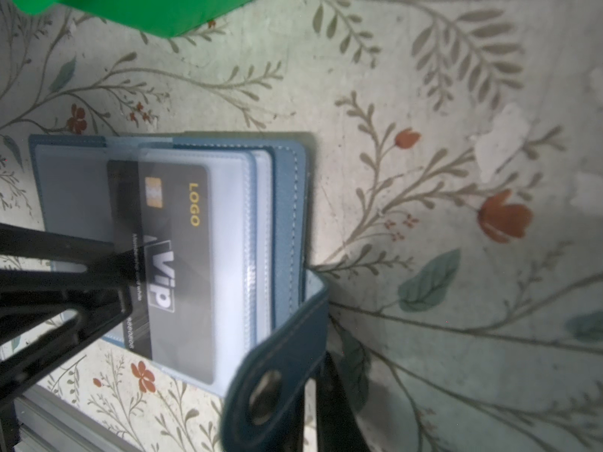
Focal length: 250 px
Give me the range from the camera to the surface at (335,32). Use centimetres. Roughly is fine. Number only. 8
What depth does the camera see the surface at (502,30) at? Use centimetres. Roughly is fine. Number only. 6
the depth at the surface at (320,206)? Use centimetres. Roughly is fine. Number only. 9
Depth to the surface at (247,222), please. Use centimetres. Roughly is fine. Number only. 9
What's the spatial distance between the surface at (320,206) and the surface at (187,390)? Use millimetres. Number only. 114
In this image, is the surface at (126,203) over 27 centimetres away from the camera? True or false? False.
